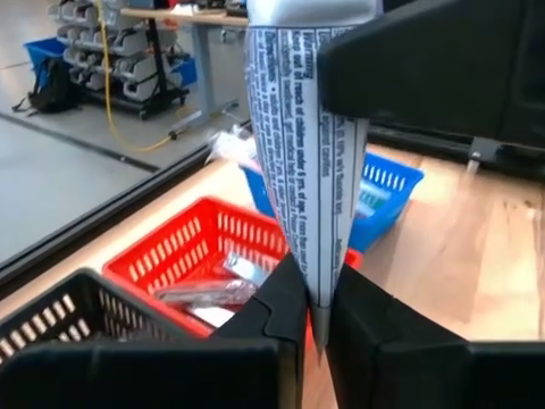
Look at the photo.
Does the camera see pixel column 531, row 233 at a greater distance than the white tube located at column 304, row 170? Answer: yes
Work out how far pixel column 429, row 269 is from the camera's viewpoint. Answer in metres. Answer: 0.325 m
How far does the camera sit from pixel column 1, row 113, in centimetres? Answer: 297.5 cm
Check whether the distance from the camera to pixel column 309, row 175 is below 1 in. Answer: no
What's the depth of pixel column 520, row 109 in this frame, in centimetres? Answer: 6.4 cm
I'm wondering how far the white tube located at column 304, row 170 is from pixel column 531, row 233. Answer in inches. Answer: 15.1 in
